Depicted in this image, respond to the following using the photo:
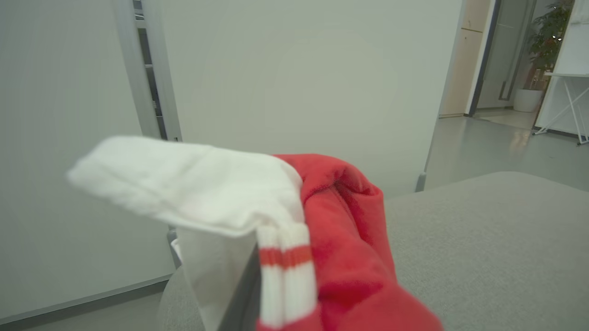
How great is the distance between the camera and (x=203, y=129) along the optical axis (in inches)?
23.44

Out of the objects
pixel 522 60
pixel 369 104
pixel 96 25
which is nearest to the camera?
pixel 96 25

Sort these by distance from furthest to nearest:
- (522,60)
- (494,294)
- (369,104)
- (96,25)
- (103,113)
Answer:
(522,60) → (369,104) → (103,113) → (96,25) → (494,294)

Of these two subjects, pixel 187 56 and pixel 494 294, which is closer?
pixel 494 294

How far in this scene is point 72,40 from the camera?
43.1 centimetres

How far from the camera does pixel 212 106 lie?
0.585 meters

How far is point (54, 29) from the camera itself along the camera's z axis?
0.413 metres

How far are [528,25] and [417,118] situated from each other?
4055mm

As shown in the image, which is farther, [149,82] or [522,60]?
[522,60]

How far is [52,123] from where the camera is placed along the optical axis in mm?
466

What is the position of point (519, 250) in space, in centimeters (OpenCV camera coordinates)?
(39.0, 14.7, 37.2)

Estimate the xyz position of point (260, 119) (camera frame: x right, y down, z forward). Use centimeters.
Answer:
(-9.5, -13.0, 64.6)

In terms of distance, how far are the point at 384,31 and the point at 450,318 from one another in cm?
75.0

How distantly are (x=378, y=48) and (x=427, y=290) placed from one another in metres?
0.686

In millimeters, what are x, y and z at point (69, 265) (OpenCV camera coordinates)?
(-606, 270, 582)

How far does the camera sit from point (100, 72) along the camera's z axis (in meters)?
0.470

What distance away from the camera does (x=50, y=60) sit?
0.428 m

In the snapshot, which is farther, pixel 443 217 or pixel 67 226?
pixel 67 226

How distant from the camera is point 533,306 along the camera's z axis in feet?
0.912

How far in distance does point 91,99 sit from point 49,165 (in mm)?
183

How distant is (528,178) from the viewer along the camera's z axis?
0.622m

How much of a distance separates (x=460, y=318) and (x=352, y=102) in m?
0.623

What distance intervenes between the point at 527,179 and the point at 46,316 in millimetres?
1428
